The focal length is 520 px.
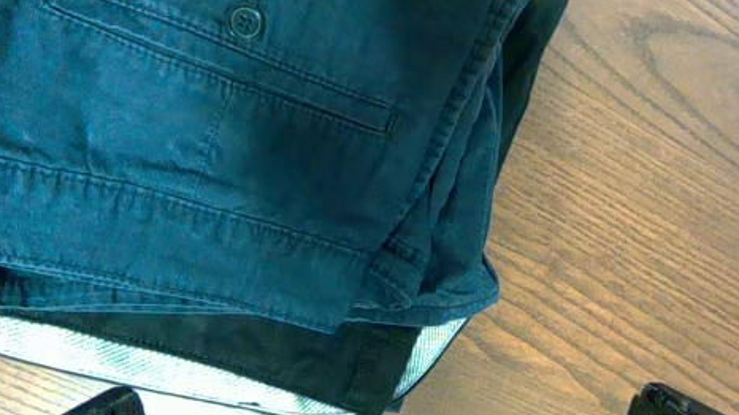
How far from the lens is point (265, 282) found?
0.736ft

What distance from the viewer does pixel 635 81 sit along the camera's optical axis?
0.36 metres

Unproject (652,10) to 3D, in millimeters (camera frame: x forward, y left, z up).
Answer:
(369, -205, 143)

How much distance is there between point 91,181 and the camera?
20.3cm

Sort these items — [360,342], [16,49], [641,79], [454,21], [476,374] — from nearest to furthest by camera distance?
[16,49] → [454,21] → [360,342] → [476,374] → [641,79]

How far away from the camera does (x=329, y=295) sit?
23.2cm

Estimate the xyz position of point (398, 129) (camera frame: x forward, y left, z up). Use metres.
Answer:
(0.229, -0.013, 0.034)

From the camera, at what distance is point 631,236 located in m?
0.35

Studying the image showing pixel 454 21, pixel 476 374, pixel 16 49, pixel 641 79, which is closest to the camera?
pixel 16 49

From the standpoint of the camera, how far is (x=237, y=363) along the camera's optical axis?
0.790 ft

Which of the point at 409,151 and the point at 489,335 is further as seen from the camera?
the point at 489,335

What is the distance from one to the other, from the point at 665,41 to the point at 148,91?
0.35 metres

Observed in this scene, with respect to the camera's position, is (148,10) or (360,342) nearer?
(148,10)

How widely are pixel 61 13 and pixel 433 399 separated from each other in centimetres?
27.3

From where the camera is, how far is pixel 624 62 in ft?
1.18

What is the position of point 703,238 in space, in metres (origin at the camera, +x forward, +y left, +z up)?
(0.356, -0.239, -0.022)

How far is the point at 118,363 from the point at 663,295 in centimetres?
33.8

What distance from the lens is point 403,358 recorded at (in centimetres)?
25.8

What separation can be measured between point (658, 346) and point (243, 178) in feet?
0.99

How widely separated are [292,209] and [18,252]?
10.4 centimetres

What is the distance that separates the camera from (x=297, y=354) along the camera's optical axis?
0.24 meters

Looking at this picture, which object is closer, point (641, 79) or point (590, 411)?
point (590, 411)

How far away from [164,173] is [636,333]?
31.2 cm
